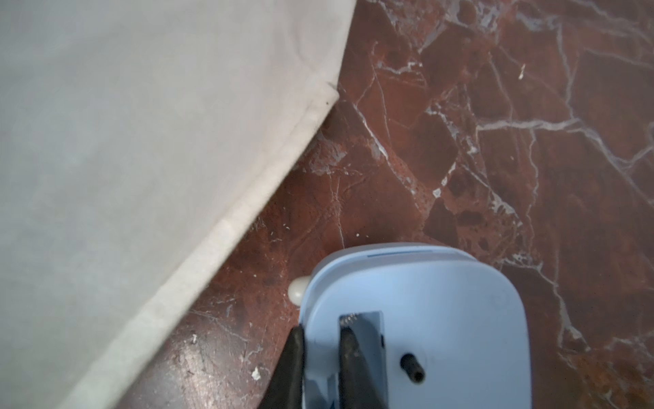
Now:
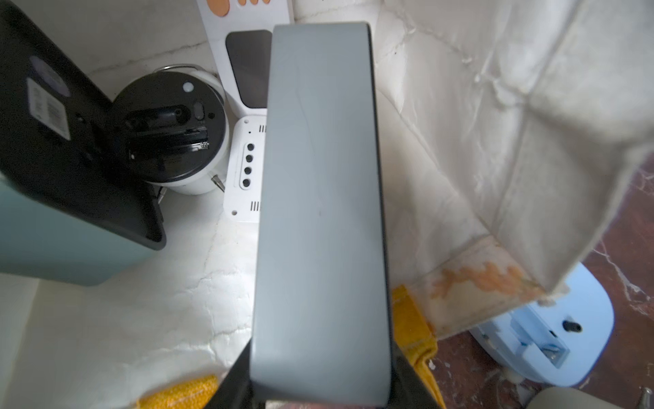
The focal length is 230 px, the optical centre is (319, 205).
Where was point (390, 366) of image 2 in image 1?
moved
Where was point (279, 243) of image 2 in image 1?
out of view
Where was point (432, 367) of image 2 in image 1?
[255, 376]
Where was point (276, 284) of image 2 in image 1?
out of view
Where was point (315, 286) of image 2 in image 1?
out of view
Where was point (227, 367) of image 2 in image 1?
moved
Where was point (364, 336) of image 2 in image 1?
out of view
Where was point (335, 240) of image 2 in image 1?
out of view
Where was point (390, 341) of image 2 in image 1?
moved
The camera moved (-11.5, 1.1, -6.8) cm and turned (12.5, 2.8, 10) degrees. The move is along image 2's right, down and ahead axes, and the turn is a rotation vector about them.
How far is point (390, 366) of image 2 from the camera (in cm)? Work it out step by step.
Match in image 1: it moved, so can't triangulate
Depth ≈ 6.6 cm
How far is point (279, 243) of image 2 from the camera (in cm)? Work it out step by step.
Match in image 1: out of view, so can't triangulate
Depth ≈ 7.3 cm
